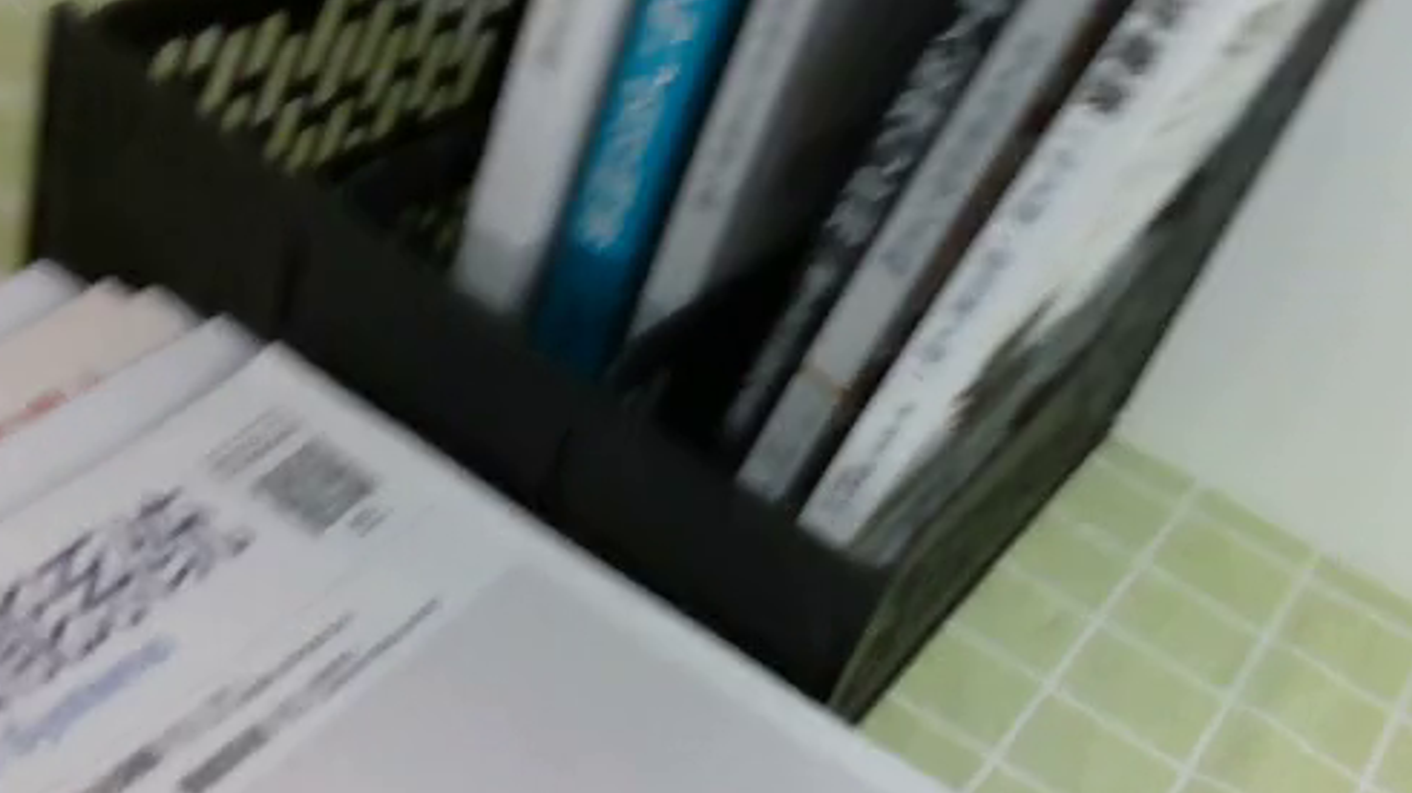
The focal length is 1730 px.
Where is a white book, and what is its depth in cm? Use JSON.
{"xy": [553, 84], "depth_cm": 39.9}
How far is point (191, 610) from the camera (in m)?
0.356
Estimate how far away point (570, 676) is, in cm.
36.9
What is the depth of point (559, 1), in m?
0.390
